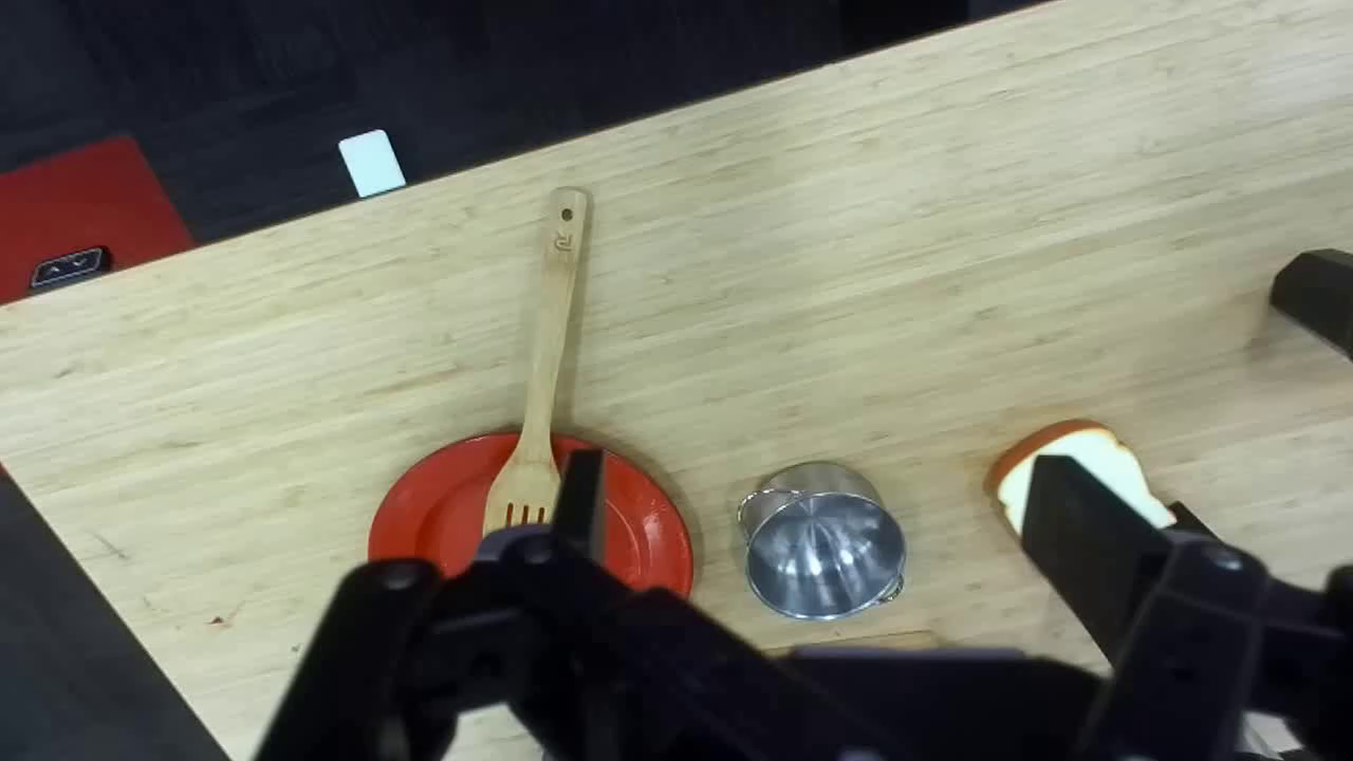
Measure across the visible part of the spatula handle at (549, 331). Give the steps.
True span ~ 19.2 cm
Edges: (532, 458), (570, 188)
Span in pixels = sqrt((570 - 532)**2 + (458 - 188)**2) = 273 px
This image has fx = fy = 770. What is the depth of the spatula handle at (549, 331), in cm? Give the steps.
Distance from the camera = focal length * true span / span in pixels = 770 * 19.2 / 273 = 54.2 cm
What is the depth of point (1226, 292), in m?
0.559
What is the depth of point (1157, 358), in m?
0.581
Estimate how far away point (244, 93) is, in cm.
121.0
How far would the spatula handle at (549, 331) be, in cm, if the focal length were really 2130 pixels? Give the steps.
Distance from the camera = focal length * true span / span in pixels = 2130 * 19.2 / 273 = 149.8 cm
